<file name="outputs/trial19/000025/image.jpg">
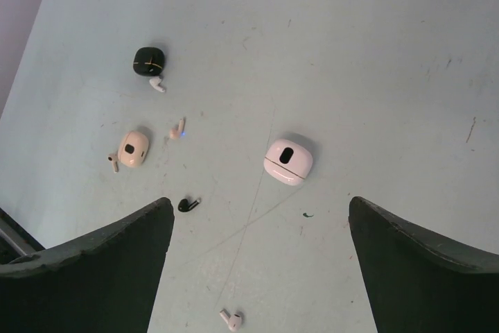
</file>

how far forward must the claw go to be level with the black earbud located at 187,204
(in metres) 0.14 metres forward.
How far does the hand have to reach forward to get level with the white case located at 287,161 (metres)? About 0.13 metres, forward only.
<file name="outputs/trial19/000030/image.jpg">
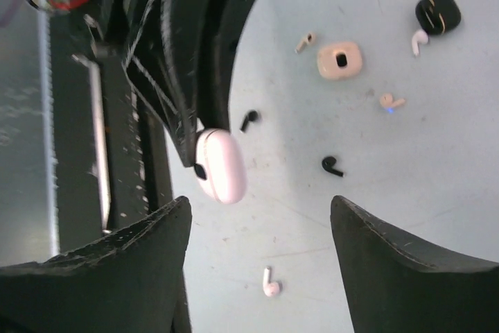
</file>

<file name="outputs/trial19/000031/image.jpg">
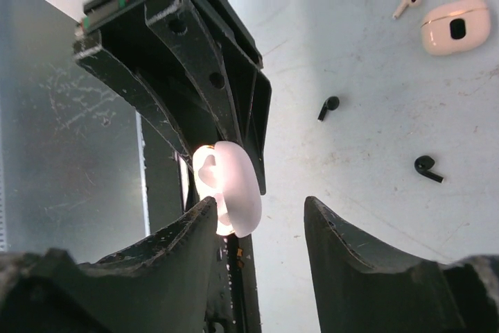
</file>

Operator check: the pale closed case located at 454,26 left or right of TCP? Right, as far as I can tell.
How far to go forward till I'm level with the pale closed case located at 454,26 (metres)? 0.19 metres from the fingertips.
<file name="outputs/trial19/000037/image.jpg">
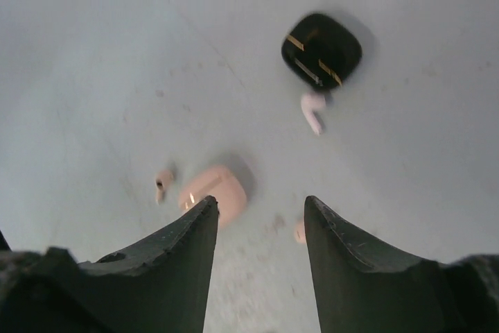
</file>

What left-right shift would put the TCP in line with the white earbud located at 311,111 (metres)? 0.04 metres right or so.
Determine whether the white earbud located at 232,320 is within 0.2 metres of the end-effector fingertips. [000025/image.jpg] No
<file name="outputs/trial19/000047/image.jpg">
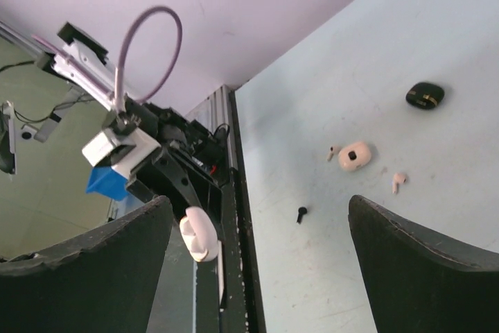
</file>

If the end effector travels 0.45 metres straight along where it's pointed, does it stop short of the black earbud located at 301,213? No
